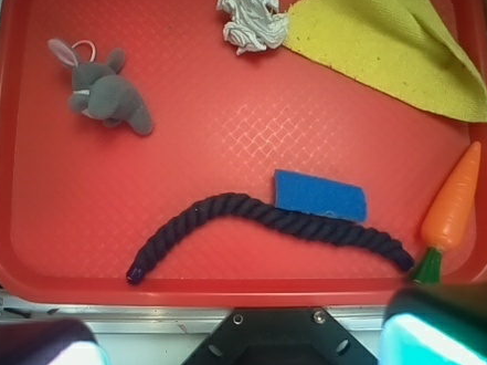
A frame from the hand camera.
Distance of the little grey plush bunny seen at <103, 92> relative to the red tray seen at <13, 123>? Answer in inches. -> 4 in
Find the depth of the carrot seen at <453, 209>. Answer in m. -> 0.28 m
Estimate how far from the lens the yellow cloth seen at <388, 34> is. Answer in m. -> 0.30 m
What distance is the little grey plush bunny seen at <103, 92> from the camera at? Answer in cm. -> 25 cm
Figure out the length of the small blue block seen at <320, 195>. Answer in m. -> 0.07 m
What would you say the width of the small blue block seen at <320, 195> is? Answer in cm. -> 3 cm
